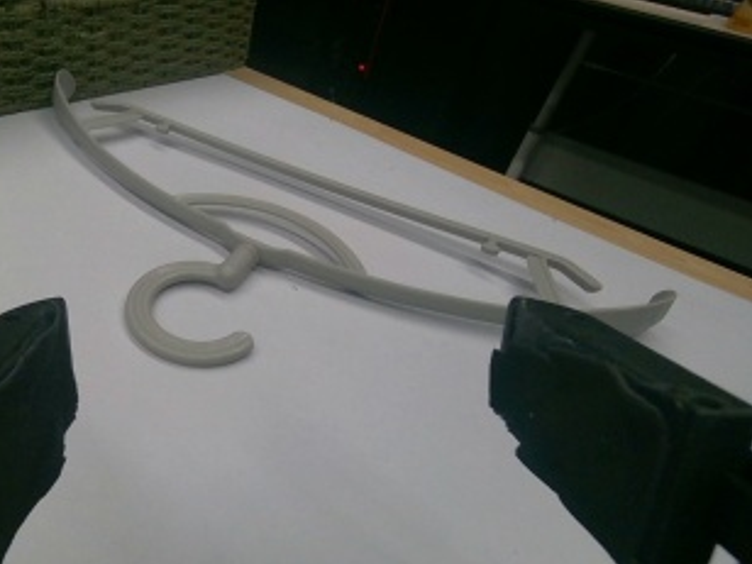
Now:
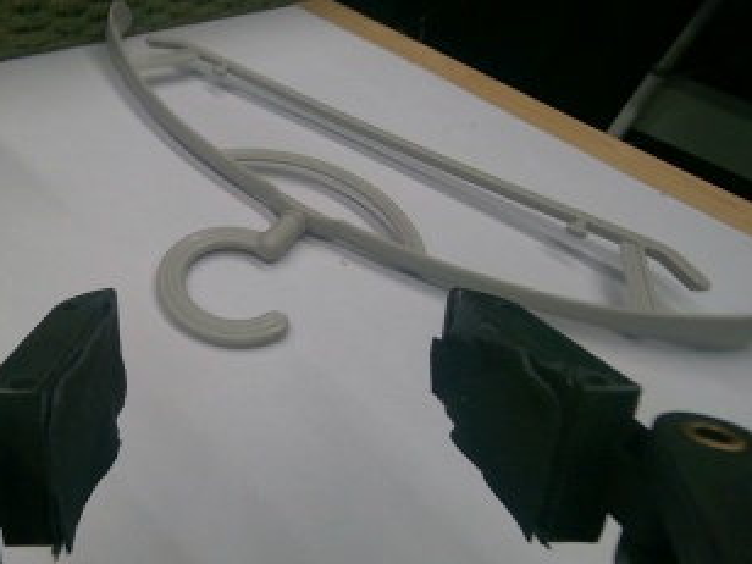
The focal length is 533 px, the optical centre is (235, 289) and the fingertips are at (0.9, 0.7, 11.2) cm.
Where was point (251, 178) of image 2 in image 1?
[204, 218]
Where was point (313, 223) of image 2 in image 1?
[265, 254]
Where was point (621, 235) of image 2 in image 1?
[526, 251]
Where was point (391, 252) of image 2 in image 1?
[338, 275]
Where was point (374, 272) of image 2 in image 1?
[323, 294]
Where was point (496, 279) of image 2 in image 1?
[433, 292]
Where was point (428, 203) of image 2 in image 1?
[362, 235]
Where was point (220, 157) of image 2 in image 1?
[173, 202]
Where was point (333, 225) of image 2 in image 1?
[282, 255]
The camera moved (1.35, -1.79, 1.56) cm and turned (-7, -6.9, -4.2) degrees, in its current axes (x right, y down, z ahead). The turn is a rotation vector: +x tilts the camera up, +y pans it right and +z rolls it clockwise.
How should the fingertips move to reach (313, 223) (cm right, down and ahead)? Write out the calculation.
Match in image 1: (265, 254)
Lens distortion: small
Corrected for the turn = (265, 254) rotated by (7, 6.9, 4.2) degrees = (336, 191)
Disparity in y = 191 - 223 = -32 px
Pixels from centre = 191 - 289 = -98 px
Depth = (focal length * move down - pixels from centre * move ahead) / disparity = (533 * (-1.79) - (-98) * 1.56) / (-32) = (-954.07 - (-152.88)) / (-32) = -801.19 / (-32) = 25.0 cm
Right of the camera = (x - centre x) * depth / focal length = (313 - 235) * 25.0 / 533 = 3.7 cm
Down from the camera = (y - centre y) * depth / focal length = (223 - 289) * 25.0 / 533 = -3.1 cm
From the fingertips = (right, down, depth) - fingertips = (3.7, -3.1, 25.0) - (0.9, 0.7, 11.2) = (2.8, -3.8, 13.8) cm
Between the fingers? no
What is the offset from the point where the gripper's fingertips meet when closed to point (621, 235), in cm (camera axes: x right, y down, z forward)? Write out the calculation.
Match in image 1: (526, 251)
Lens distortion: small
Corrected for the turn = (526, 251) rotated by (7, 6.9, 4.2) degrees = (626, 205)
Disparity in y = 205 - 235 = -30 px
Pixels from centre = 205 - 289 = -84 px
Depth = (focal length * move down - pixels from centre * move ahead) / disparity = (533 * (-1.79) - (-84) * 1.56) / (-30) = (-954.07 - (-131.04)) / (-30) = -823.03 / (-30) = 27.4 cm
Right of the camera ≈ 20.1 cm
Down from the camera ≈ -2.8 cm
From the fingertips = (right, down, depth) - fingertips = (20.1, -2.8, 27.4) - (0.9, 0.7, 11.2) = (19.2, -3.5, 16.2) cm
Between the fingers? no
